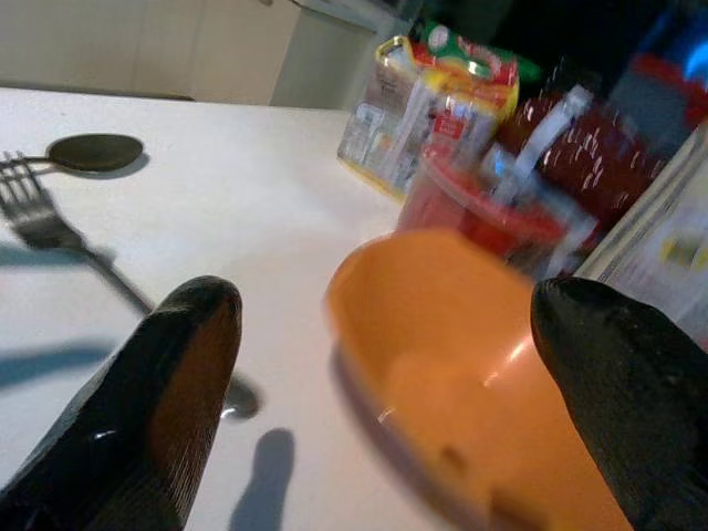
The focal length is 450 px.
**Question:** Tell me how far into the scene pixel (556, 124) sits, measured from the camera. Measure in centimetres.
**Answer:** 35.1 centimetres

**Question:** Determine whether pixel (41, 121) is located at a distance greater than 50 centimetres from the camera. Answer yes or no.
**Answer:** no

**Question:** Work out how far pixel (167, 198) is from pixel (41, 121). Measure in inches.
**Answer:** 4.0 inches

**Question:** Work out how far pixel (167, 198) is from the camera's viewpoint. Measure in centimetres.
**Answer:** 29.3 centimetres

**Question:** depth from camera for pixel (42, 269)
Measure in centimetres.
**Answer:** 20.7 centimetres

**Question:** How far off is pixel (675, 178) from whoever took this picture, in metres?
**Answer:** 0.266 metres

